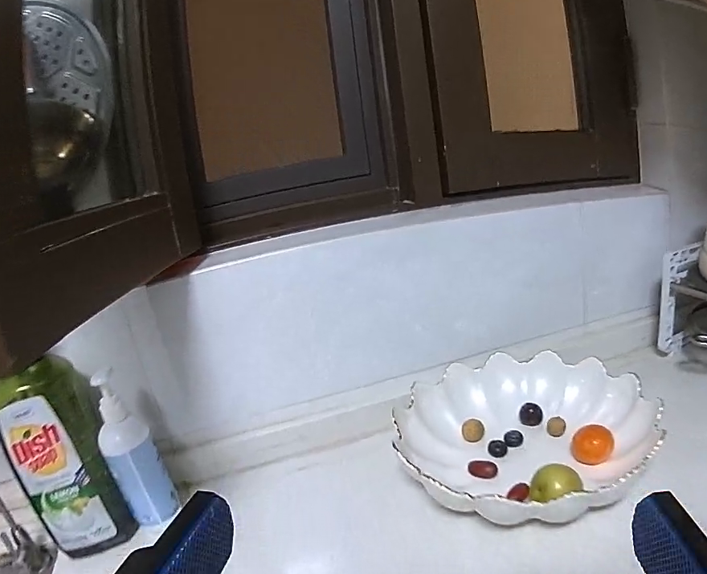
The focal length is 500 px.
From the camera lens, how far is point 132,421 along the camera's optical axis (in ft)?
1.544

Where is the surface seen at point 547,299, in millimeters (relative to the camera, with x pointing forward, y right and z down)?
(642, 264, 13)

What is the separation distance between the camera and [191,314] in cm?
53.8

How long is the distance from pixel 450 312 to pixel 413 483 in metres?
0.221

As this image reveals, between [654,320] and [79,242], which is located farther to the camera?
[654,320]

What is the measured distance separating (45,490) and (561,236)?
70.0 cm

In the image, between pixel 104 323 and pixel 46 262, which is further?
pixel 104 323

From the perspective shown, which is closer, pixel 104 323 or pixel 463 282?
pixel 104 323

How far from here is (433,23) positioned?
1.916 ft

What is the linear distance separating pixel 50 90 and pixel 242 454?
48.0 cm

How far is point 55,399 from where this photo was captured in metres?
0.421

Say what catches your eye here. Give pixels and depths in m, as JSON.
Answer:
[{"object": "green dish-soap bottle", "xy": [51, 452], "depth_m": 0.415}, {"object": "pump bottle", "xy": [132, 452], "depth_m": 0.452}, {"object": "open cabinet door", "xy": [36, 131], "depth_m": 0.379}, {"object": "white scalloped bowl", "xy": [639, 408], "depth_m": 0.450}, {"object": "green round fruit", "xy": [555, 482], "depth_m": 0.369}]

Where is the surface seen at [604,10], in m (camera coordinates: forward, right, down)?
(0.630, 0.373, -0.462)

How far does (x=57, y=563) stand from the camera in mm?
435

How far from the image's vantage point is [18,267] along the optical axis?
0.257 metres

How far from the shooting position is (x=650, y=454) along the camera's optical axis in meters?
0.366

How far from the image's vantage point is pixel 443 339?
0.618m

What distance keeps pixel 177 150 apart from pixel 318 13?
30.3 cm
